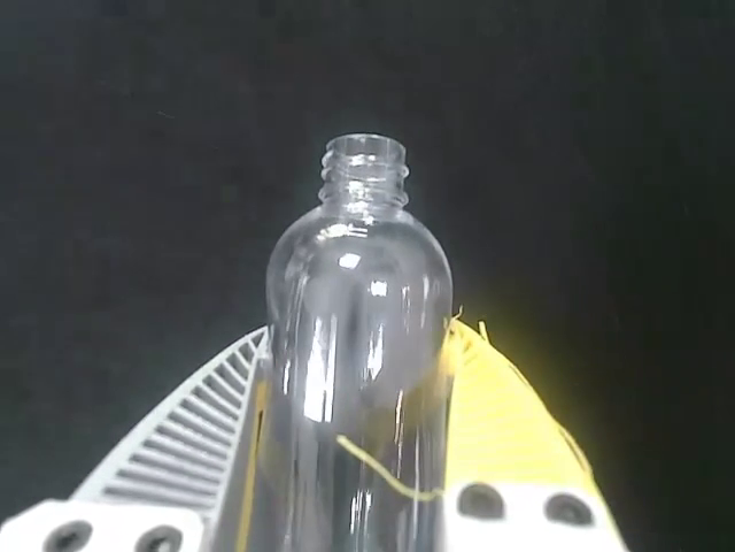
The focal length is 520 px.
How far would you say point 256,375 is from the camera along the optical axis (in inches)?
4.37

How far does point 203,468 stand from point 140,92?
15.3 centimetres

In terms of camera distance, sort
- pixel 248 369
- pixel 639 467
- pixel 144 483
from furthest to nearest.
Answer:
pixel 639 467
pixel 248 369
pixel 144 483

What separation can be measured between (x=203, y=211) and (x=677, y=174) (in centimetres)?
16.4

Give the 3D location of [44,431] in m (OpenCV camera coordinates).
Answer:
(-0.104, 0.054, 0.175)

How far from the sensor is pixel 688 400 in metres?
0.169

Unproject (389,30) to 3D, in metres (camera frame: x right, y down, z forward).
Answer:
(0.013, -0.088, 0.192)

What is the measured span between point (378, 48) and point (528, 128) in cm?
6.1

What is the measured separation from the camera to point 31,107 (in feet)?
0.638

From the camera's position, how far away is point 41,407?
0.579ft

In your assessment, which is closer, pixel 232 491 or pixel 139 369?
pixel 232 491

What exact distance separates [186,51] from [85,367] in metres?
0.119

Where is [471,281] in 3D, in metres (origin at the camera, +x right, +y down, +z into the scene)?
(0.040, 0.004, 0.177)

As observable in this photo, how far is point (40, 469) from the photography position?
0.173m

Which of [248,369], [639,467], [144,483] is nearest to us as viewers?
[144,483]

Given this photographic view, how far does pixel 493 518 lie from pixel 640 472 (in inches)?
4.68

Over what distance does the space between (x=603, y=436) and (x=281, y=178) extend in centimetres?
13.7

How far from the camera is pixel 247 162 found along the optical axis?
186 mm

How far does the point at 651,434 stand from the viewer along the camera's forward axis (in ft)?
0.550

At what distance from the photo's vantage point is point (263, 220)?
7.19 inches

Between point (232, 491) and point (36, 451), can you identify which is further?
point (36, 451)

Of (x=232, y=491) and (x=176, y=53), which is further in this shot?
(x=176, y=53)

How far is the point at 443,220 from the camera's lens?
18.0 centimetres
